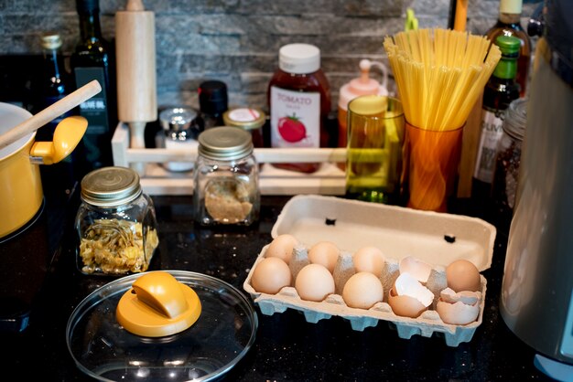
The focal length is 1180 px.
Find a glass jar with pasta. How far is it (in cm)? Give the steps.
Location: (114, 224)
Opposite edges: (113, 166), (116, 274)
Apparent span = sqrt((116 - 113)^2 + (274 - 166)^2) = 108 px
Physical span ≈ 12.2 cm
Depth = focal length * physical span / apparent span = 1180 * 12.2 / 108 = 133.3 cm
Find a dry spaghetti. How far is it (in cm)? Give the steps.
Location: (439, 74)
Opposite edges: (400, 96), (494, 45)
Apparent span = sqrt((494 - 400)^2 + (96 - 45)^2) = 107 px
Physical span ≈ 12.3 cm
Depth = focal length * physical span / apparent span = 1180 * 12.3 / 107 = 135.6 cm
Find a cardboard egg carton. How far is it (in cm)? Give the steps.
Location: (394, 246)
Opposite edges: (262, 251), (489, 266)
Apparent span = sqrt((489 - 262)^2 + (266 - 251)^2) = 227 px
Physical span ≈ 27.3 cm
Depth = focal length * physical span / apparent span = 1180 * 27.3 / 227 = 141.9 cm
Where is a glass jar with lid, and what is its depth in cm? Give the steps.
Location: (509, 159)
Opposite edges: (501, 222), (517, 99)
Apparent span = sqrt((517 - 501)^2 + (222 - 99)^2) = 124 px
Physical span ≈ 14.9 cm
Depth = focal length * physical span / apparent span = 1180 * 14.9 / 124 = 141.8 cm
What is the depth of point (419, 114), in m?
1.372
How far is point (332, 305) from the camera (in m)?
1.237
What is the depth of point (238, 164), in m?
1.427
